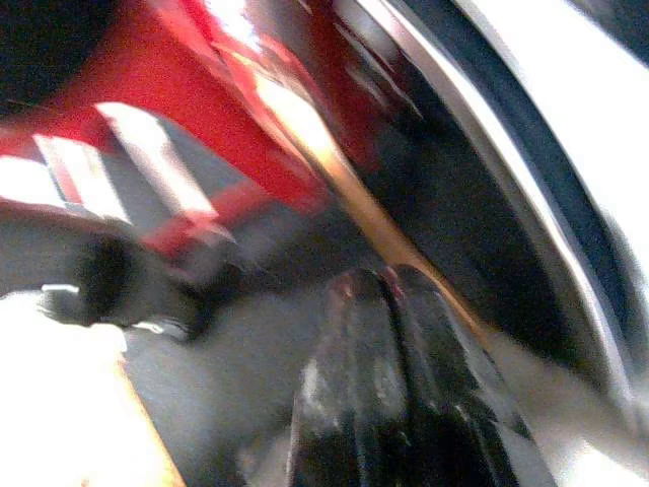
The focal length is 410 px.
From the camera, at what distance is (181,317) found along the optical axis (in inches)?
25.01

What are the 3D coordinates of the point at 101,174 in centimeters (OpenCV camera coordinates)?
(-47.2, -13.7, 86.6)

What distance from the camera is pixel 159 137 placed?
0.844 meters

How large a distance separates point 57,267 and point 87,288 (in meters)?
0.043

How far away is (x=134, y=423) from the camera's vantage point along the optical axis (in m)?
0.723

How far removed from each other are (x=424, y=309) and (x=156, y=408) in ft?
2.621

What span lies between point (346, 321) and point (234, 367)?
2.248 ft

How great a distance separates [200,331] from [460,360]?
27.22 inches

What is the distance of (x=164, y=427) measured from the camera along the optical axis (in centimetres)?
73.3

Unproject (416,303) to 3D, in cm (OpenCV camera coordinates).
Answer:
(1.6, 1.2, 7.4)

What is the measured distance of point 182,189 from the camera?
2.698ft

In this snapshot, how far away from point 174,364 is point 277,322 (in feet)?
0.694

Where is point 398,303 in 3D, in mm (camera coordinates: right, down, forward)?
(13, 12, 76)

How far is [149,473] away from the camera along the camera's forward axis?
2.292 feet

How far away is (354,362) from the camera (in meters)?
0.064

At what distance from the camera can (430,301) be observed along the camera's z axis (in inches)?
2.90

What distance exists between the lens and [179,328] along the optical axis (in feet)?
2.212
